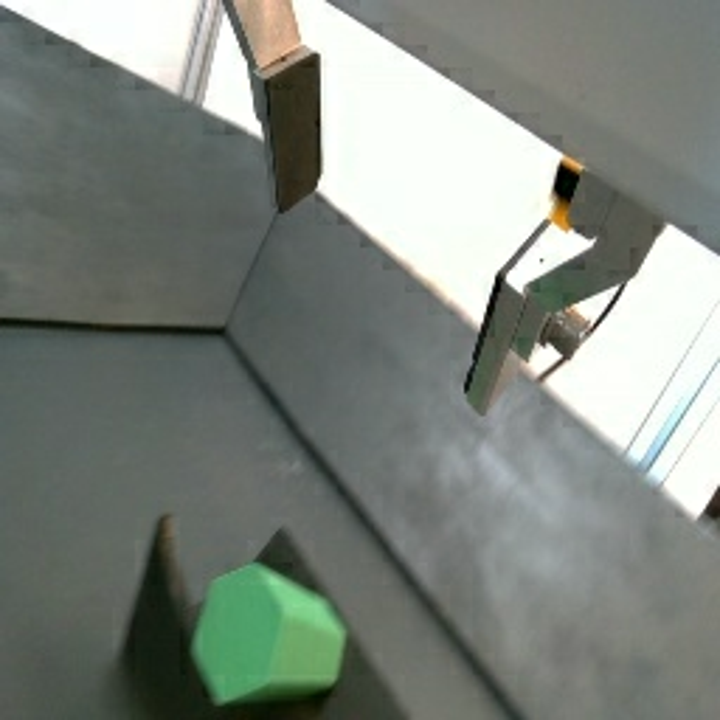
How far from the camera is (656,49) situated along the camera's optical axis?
55 mm

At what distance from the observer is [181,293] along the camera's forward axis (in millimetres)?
487

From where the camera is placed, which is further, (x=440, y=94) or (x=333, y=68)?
(x=333, y=68)

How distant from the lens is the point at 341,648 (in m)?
0.260

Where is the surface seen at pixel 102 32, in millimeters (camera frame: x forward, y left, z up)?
(820, 468, 467)

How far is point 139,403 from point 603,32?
39.0cm

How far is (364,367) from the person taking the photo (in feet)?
1.575

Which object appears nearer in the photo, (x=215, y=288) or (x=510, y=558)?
(x=510, y=558)

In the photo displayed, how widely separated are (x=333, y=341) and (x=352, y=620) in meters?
0.239

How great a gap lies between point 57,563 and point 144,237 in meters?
0.283

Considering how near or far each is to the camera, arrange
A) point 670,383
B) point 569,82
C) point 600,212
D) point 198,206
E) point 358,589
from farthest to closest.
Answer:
point 198,206, point 670,383, point 358,589, point 600,212, point 569,82

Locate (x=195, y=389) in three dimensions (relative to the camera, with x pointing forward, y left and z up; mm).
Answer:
(431, 153, -19)

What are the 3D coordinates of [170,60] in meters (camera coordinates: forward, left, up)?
(0.899, 0.373, 0.468)

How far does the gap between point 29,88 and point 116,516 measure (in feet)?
1.000

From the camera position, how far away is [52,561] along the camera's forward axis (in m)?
0.249

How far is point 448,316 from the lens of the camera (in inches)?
19.65

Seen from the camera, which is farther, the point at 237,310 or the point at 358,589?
the point at 237,310

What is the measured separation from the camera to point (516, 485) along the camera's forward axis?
0.406 metres

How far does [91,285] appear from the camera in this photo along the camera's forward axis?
1.352ft

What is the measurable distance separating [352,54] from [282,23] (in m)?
0.636

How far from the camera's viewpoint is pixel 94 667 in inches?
8.76

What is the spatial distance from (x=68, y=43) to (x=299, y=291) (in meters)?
0.290

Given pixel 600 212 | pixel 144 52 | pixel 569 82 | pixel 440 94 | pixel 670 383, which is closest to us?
pixel 569 82
